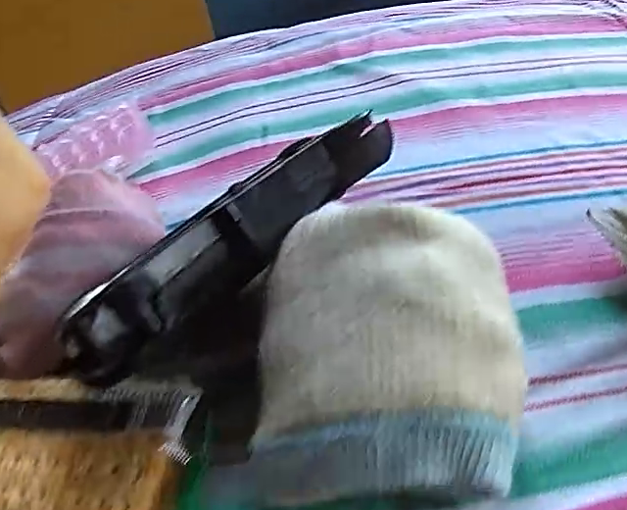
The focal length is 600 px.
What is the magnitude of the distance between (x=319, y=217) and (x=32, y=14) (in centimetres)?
87.7

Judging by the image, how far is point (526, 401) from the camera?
0.454 feet

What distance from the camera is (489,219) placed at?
191 mm

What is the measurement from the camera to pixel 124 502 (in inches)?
4.86

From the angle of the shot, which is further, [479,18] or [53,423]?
[479,18]

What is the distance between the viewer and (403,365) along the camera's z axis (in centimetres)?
11.5

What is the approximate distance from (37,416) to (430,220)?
0.11 metres

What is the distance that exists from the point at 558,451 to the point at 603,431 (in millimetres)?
13

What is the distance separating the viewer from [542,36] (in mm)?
286

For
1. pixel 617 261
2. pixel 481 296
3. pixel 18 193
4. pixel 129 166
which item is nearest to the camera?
pixel 481 296

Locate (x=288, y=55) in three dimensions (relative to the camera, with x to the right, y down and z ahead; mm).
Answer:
(-13, -110, 317)

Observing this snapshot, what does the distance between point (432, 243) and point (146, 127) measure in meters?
0.17

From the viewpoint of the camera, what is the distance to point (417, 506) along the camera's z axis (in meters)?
0.12

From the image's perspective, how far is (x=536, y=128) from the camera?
0.737 feet

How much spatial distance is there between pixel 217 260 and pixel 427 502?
74mm

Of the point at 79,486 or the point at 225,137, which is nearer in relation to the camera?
the point at 79,486

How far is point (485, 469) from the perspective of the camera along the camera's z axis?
0.353 ft

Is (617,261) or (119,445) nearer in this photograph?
(119,445)

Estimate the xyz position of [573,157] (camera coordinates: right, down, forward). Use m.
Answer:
(0.093, -0.041, 0.207)

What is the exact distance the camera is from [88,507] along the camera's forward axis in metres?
0.12

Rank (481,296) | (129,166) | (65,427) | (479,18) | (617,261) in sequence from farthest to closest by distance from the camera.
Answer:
1. (479,18)
2. (129,166)
3. (617,261)
4. (65,427)
5. (481,296)

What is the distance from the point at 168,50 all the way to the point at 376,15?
590 mm

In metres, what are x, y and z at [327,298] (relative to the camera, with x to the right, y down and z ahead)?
(0.003, 0.009, 0.130)
